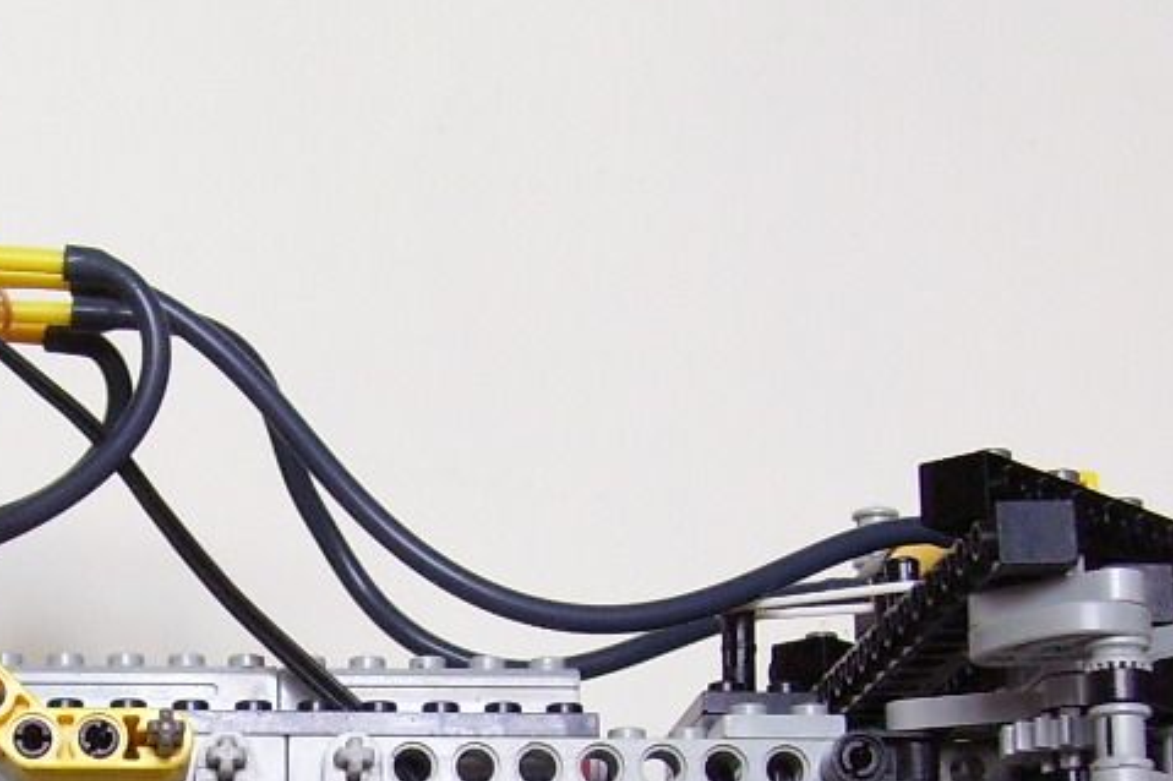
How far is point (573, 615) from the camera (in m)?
0.472
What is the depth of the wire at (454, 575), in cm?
48.5
